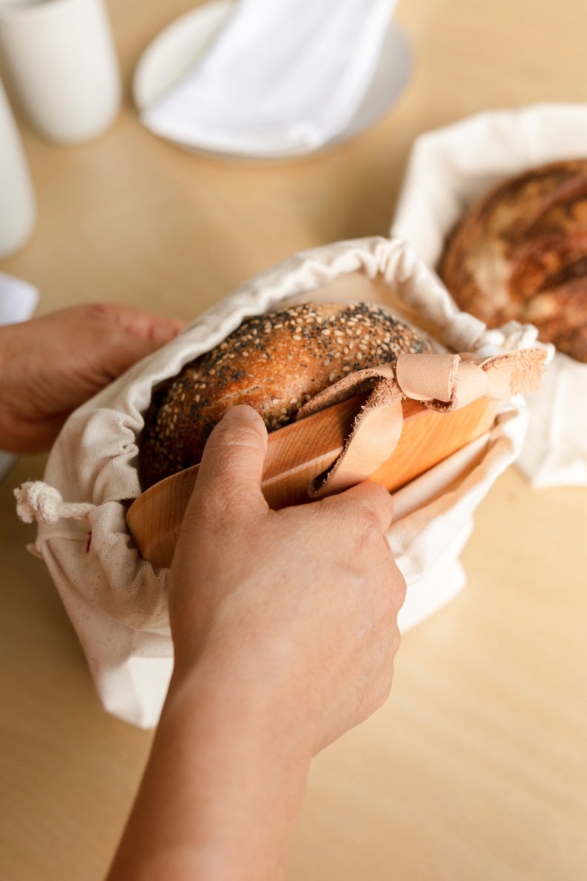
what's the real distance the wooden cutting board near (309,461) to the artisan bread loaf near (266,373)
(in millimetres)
approx. 71 millimetres
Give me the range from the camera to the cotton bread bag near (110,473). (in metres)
approx. 0.520 metres
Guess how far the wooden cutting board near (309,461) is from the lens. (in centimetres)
approx. 49.1 centimetres
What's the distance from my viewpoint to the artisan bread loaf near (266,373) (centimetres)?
approx. 54.0 centimetres
